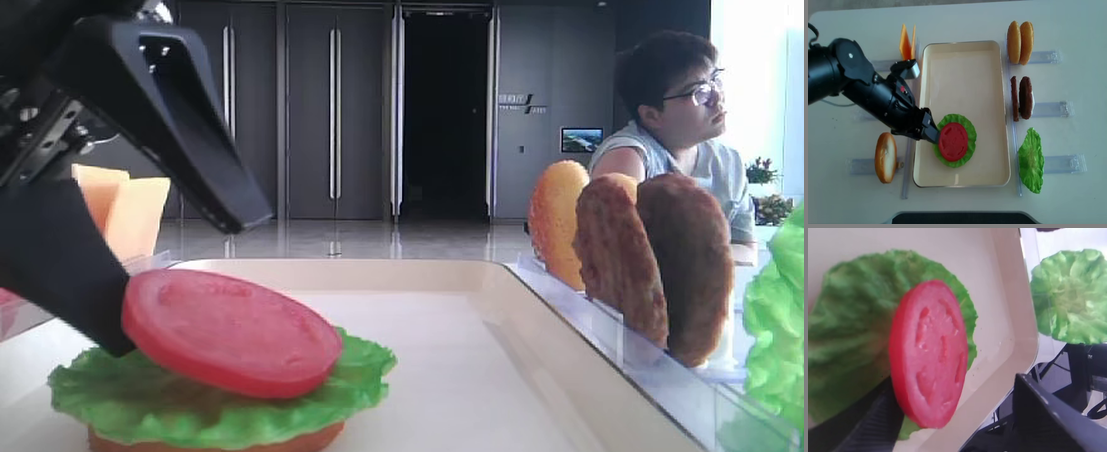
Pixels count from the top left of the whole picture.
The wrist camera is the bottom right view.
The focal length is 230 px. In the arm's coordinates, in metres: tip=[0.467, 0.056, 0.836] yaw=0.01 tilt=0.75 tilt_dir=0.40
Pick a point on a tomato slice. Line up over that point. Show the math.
Tomato slice: at (929, 373)
Spot straight below the gripper: (958, 381)
Gap right in the image: about -0.024 m
Gap up in the image: about 0.011 m
Image right, in the arm's axes = (cos(yaw), sin(yaw)) = (cos(0.01), sin(0.01)) = (1.000, 0.010)
Image up, in the arm's axes = (-sin(yaw), cos(yaw)) = (-0.010, 1.000)
Move = gap right * image right + gap up * image up = -0.024 * (1.000, 0.010) + 0.011 * (-0.010, 1.000) = (-0.024, 0.011) m
Goal = tip + move = (0.467, 0.056) + (-0.024, 0.011) = (0.443, 0.067) m
Distance to move = sqrt((-0.024)^2 + 0.011^2) = 0.026 m
Already lined up (within 0.02 m)? 0.026 >= 0.02, so no
